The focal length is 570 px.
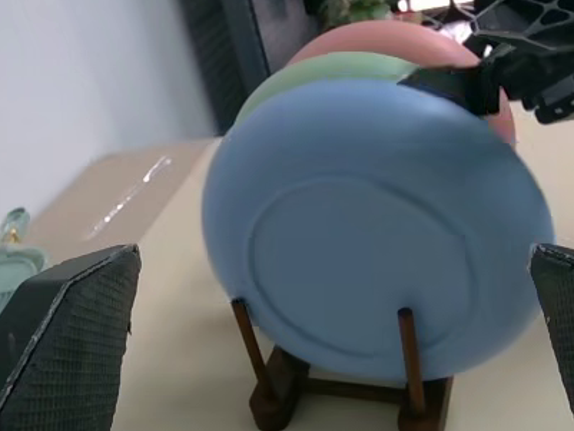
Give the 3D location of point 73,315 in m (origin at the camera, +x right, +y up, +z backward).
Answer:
(-0.028, -0.013, -0.074)

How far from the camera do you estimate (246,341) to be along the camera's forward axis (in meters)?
0.333

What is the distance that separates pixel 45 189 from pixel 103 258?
75.1 centimetres

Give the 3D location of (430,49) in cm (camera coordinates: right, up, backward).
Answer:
(9.4, 10.9, -37.2)

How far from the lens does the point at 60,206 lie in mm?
753

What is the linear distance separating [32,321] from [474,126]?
0.750 ft

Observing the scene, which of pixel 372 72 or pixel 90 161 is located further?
pixel 90 161

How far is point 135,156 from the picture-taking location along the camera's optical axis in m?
0.855

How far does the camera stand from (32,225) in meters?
0.724

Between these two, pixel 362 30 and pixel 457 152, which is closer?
pixel 457 152

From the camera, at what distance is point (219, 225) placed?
0.314 meters

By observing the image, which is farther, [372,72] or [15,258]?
[15,258]

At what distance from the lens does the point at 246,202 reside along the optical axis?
29.8 centimetres

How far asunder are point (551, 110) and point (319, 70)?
0.413 feet

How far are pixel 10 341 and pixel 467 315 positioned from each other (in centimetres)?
25.2

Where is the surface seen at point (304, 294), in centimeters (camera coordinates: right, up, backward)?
(0.9, -4.4, -31.4)

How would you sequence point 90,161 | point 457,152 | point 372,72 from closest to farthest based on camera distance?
point 457,152
point 372,72
point 90,161

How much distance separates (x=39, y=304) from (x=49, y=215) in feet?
2.377

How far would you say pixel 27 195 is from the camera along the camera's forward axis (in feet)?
2.431

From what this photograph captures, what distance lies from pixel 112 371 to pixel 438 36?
0.351 meters

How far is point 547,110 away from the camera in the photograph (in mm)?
269

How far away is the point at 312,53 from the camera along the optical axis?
394 millimetres

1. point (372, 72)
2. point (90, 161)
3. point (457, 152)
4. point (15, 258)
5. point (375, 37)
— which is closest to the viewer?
point (457, 152)
